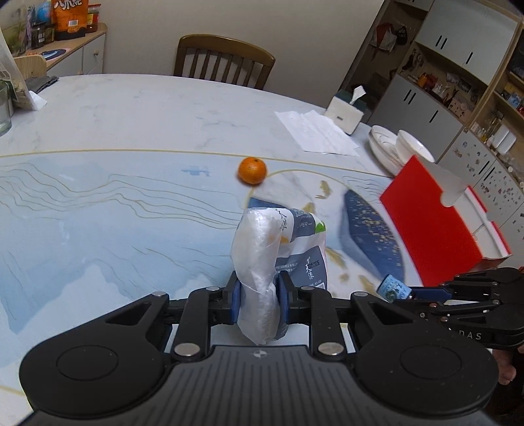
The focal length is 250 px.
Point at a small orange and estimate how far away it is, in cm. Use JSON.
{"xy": [252, 169], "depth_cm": 30.0}
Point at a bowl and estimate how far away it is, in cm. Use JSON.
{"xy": [408, 145], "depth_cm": 45.1}
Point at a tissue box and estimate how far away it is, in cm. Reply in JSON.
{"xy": [346, 116], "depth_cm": 53.9}
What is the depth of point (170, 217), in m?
0.243
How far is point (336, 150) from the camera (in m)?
0.472
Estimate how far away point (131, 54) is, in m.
0.831
